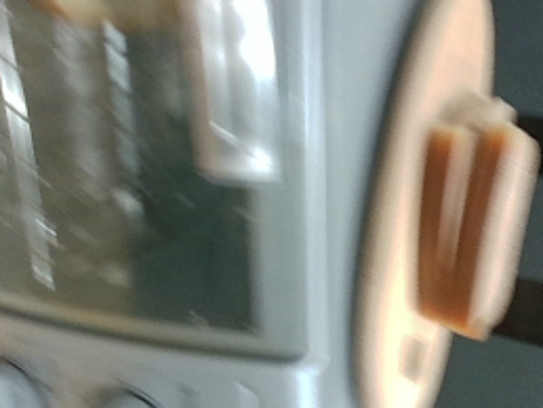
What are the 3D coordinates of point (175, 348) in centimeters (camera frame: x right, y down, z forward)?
(-3.6, 5.5, 24.9)

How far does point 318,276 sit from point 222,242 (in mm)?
45

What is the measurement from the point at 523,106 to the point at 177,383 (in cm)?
35.8

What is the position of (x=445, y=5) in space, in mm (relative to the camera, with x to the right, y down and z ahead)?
(70, -81, 258)

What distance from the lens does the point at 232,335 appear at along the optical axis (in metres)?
0.245

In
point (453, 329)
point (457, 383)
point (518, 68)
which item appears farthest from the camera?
point (457, 383)

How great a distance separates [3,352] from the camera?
0.282 meters

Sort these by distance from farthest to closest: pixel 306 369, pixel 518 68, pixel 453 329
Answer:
pixel 518 68
pixel 453 329
pixel 306 369

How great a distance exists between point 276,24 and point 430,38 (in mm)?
78

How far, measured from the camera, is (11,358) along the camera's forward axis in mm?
281

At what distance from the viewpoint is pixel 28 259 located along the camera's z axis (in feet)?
0.953

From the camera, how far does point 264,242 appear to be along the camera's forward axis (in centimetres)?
23.2

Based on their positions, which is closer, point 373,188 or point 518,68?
point 373,188

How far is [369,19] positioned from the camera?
0.766 ft

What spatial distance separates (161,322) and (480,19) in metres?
0.202

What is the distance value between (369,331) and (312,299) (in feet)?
0.102

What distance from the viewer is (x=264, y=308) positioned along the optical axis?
23.8cm

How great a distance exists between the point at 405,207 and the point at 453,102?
6.5 cm

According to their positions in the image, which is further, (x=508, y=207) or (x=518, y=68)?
(x=518, y=68)

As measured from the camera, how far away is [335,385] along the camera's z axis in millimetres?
250

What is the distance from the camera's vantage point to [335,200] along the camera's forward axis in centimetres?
22.9

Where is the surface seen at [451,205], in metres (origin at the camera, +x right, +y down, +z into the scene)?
(0.070, 0.000, 0.247)
